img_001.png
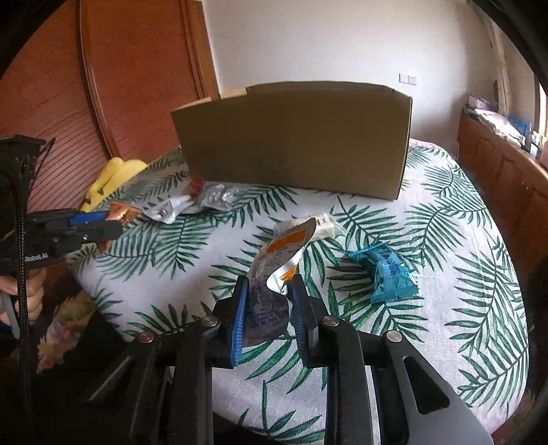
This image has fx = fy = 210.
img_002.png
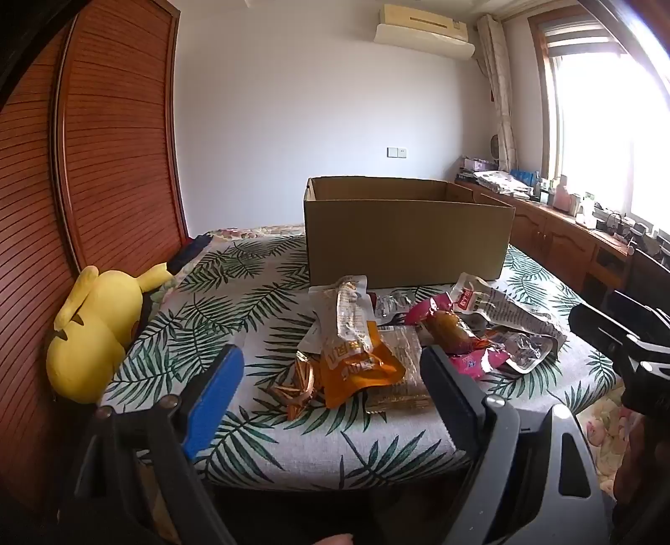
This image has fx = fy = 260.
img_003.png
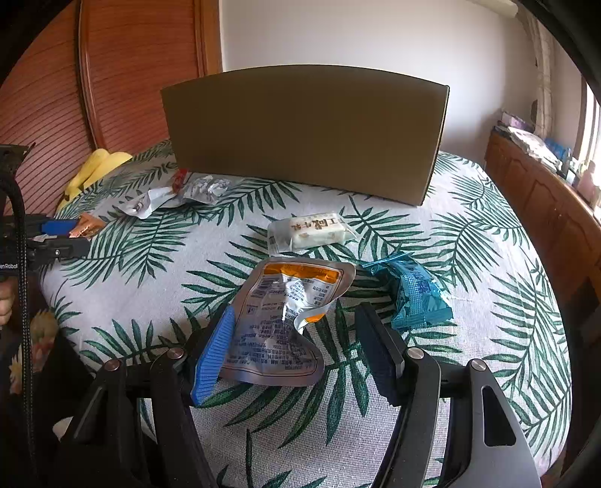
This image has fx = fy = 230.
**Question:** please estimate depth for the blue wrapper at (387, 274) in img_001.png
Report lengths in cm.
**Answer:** 12.9 centimetres

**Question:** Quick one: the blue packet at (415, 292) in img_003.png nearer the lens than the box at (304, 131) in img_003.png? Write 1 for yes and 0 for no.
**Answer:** 1

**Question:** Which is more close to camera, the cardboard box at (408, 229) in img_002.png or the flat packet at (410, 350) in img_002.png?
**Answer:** the flat packet

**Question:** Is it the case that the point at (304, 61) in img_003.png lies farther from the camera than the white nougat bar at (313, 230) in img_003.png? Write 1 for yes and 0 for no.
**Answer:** 1

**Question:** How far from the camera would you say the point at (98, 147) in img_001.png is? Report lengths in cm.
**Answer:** 65.5 centimetres

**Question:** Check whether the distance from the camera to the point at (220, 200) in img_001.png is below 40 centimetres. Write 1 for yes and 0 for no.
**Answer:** 1

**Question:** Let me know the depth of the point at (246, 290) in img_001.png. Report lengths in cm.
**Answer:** 10.8 centimetres

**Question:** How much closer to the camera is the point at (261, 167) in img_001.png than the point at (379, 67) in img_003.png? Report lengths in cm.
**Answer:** 108.9 centimetres

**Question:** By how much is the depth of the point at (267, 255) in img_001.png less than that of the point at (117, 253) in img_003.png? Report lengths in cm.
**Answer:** 3.5 centimetres

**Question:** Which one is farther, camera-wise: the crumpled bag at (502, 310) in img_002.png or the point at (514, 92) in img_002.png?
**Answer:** the point at (514, 92) in img_002.png

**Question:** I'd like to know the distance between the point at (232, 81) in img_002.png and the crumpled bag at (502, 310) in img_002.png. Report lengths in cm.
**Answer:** 235.6 centimetres

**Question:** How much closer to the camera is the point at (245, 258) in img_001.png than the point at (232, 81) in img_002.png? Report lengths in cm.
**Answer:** 136.3 centimetres

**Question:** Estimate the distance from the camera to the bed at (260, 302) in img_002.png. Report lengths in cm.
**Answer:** 32.3 centimetres

